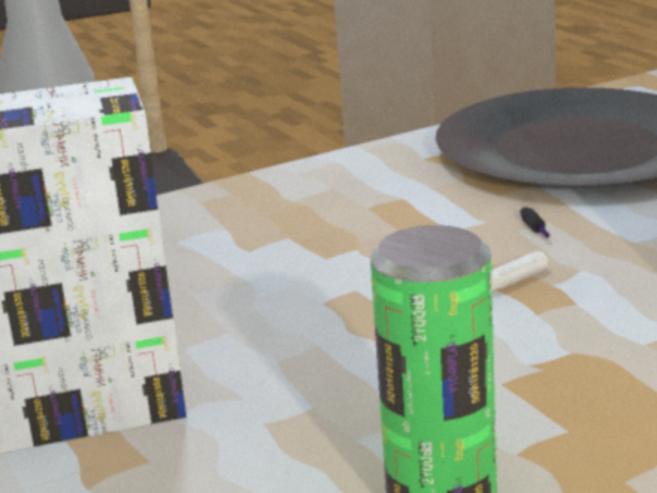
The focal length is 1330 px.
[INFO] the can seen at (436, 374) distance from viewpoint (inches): 22.6
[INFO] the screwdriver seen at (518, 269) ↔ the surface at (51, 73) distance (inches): 12.2
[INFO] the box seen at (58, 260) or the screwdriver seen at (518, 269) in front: box
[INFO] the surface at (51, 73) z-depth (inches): 31.9
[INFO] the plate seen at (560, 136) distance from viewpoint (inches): 41.9
